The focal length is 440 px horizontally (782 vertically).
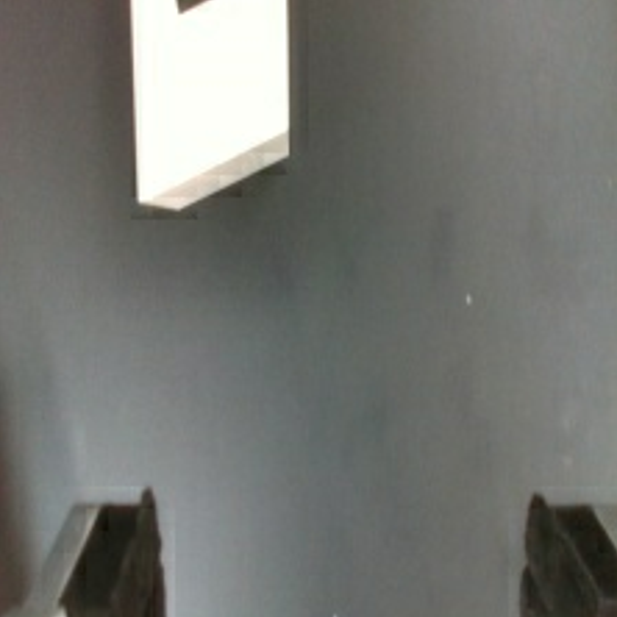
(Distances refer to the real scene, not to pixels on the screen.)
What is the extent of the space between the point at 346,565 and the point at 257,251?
0.06 m

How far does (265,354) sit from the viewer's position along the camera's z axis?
5.44 inches

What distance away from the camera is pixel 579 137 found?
0.461 ft

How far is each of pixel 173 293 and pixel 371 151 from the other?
0.216 feet

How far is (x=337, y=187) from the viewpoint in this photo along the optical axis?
136 millimetres

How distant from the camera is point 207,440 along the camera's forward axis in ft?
0.45

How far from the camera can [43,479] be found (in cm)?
13.7

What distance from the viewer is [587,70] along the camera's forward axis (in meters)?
0.14

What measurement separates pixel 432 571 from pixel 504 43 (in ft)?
0.32

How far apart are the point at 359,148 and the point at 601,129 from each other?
79mm

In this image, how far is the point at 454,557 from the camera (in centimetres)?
14.5

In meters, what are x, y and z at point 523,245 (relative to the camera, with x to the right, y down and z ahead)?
(0.070, -0.011, 0.141)

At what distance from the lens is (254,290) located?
5.38 inches

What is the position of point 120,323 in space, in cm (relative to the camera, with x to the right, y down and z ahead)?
(-5.7, 0.3, 13.5)

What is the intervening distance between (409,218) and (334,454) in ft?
0.16

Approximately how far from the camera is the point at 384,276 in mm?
139

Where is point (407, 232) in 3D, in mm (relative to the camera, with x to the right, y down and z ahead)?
(31, -14, 139)
